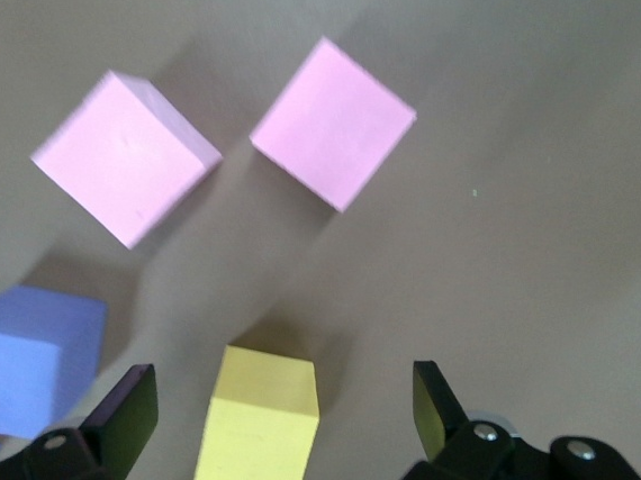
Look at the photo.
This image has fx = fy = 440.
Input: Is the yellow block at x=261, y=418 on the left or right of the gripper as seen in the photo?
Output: Left.
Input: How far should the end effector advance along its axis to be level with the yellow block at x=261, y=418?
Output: 7.2 centimetres.
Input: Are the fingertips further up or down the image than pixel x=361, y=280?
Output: Down.
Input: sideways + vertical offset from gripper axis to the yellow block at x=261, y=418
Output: Left 1.8 centimetres, down 6.5 centimetres.
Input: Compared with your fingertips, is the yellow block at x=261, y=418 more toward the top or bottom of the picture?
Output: Bottom.
